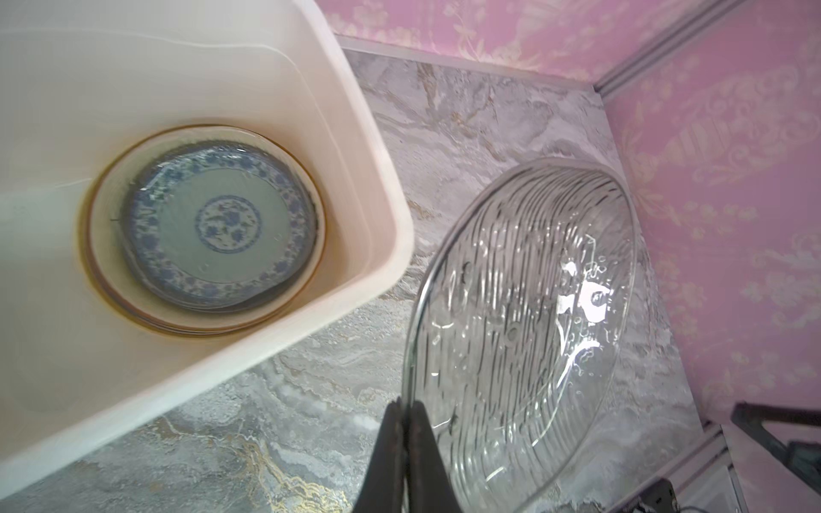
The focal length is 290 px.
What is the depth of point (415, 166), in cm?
43.3
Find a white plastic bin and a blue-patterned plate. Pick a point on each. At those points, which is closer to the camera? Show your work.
White plastic bin: pixel (112, 72), depth ~ 20.9 cm
Blue-patterned plate: pixel (218, 219), depth ~ 27.2 cm
Compare the depths: 20.9 < 27.2
Closer: white plastic bin
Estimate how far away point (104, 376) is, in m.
0.256
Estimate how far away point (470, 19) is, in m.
0.465
